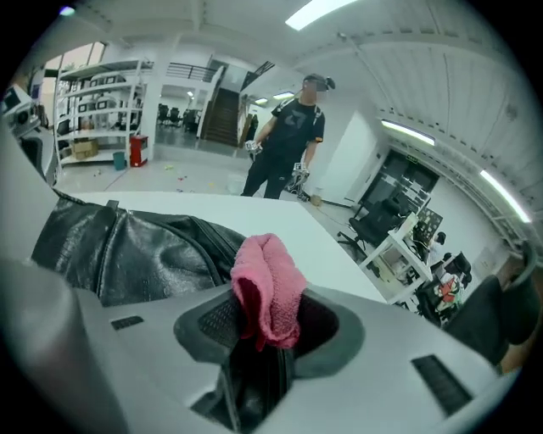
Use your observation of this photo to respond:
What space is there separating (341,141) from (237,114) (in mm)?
4658

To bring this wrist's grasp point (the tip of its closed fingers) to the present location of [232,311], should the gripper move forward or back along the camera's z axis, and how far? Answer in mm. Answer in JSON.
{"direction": "back", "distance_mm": 34}

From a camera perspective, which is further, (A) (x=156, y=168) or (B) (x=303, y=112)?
(A) (x=156, y=168)

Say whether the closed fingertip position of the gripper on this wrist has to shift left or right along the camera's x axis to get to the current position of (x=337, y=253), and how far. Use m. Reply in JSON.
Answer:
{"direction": "right", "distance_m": 0.200}

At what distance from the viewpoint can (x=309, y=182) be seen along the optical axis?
3050mm

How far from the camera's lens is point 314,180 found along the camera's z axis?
9.600ft

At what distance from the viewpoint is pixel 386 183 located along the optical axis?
336.0 cm

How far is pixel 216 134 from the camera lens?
423.0 centimetres

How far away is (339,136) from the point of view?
2.305 metres

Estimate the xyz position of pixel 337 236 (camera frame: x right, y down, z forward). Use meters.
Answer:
(1.209, 0.293, 2.154)

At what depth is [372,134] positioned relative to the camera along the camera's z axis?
2442mm

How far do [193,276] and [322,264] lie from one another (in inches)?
10.38

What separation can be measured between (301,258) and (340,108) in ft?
11.770

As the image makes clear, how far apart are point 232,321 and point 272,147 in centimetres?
122.2

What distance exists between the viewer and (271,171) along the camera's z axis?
1187 mm

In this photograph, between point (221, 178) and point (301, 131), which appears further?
point (221, 178)

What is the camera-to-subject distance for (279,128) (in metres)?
0.968

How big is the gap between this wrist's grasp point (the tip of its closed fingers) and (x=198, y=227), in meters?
0.126

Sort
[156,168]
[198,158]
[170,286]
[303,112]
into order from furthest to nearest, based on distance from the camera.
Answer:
1. [198,158]
2. [156,168]
3. [303,112]
4. [170,286]

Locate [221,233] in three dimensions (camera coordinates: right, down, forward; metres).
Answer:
(-0.071, 0.019, 0.182)

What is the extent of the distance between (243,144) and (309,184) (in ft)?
10.064

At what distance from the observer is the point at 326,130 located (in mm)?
2561

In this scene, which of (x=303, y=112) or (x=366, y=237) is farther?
(x=366, y=237)

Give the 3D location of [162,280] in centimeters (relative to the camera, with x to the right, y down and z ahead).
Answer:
(-11.5, 6.4, 10.6)

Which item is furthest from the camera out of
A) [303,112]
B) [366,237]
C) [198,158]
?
[198,158]

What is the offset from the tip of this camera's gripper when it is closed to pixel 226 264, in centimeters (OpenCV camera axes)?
(-5.1, 0.5, 5.5)

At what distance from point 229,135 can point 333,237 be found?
5.218 m
